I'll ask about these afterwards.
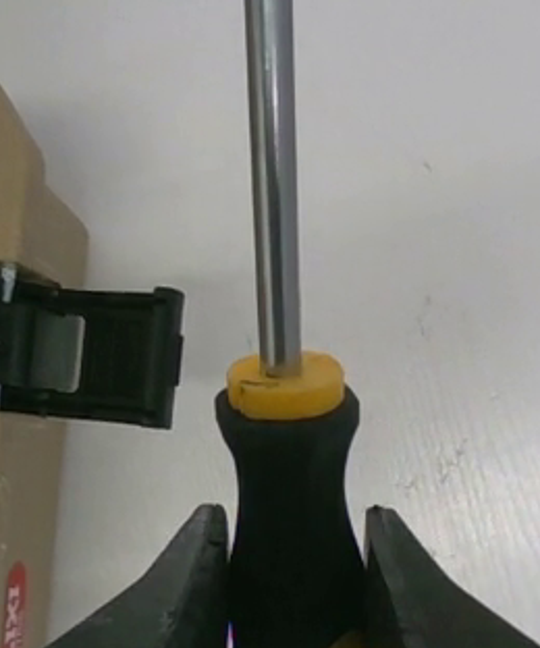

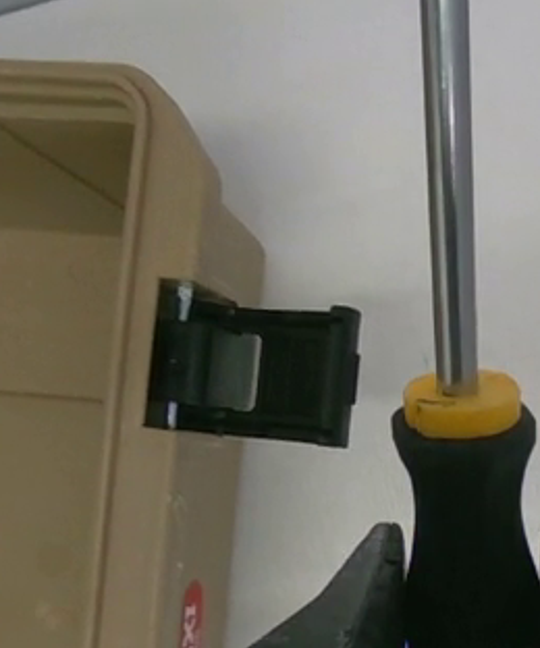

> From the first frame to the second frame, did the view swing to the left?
yes
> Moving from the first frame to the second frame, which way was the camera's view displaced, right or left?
left
